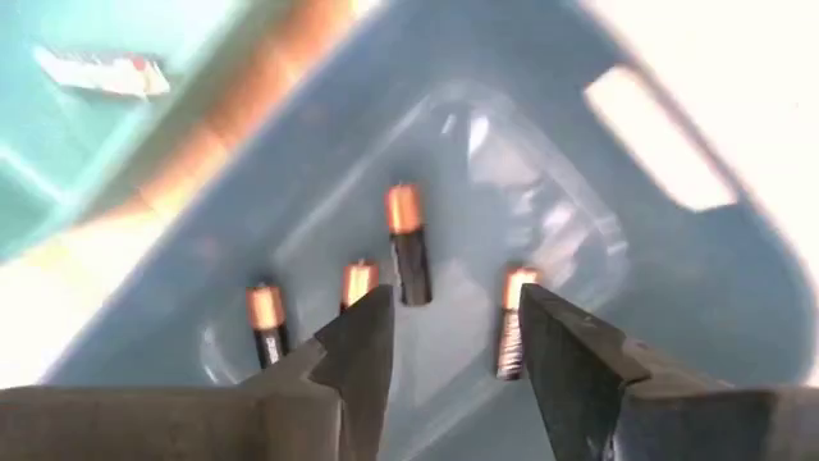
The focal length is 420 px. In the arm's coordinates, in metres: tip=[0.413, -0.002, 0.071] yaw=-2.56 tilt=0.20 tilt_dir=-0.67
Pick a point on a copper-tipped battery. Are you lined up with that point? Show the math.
Copper-tipped battery: pixel (405, 218)
Spot straight below the gripper: (450, 251)
Gap right in the picture ≈ -0.018 m
Gap up in the picture ≈ 0.016 m
Picture right, in the arm's axes = (cos(yaw), sin(yaw)) = (cos(-2.56), sin(-2.56)) = (-0.836, -0.549)
Picture up, in the arm's axes = (-sin(yaw), cos(yaw)) = (0.549, -0.836)
Move = gap right × picture right + gap up × picture up = -0.018 × (-0.836, -0.549) + 0.016 × (0.549, -0.836) = (0.024, -0.003) m
New position = tip + move = (0.413, -0.002) + (0.024, -0.003) = (0.437, -0.005) m
Length of the move = √(0.024² + (-0.003)²) = 0.024 m
Lined up (within 0.02 m)? 0.024 ≥ 0.02, so no
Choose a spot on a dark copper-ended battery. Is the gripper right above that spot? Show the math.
Dark copper-ended battery: pixel (513, 366)
Spot straight below the gripper: (450, 251)
Gap right in the picture ≈ 0.028 m
Gap up in the picture ≈ -0.048 m
Picture right, in the arm's axes = (cos(yaw), sin(yaw)) = (cos(-2.56), sin(-2.56)) = (-0.836, -0.549)
Picture up, in the arm's axes = (-sin(yaw), cos(yaw)) = (0.549, -0.836)
Move = gap right × picture right + gap up × picture up = 0.028 × (-0.836, -0.549) + (-0.048) × (0.549, -0.836) = (-0.050, 0.025) m
New position = tip + move = (0.413, -0.002) + (-0.050, 0.025) = (0.363, 0.023) m
Length of the move = √((-0.050)² + 0.025²) = 0.056 m
Lined up (within 0.02 m)? 0.056 ≥ 0.02, so no
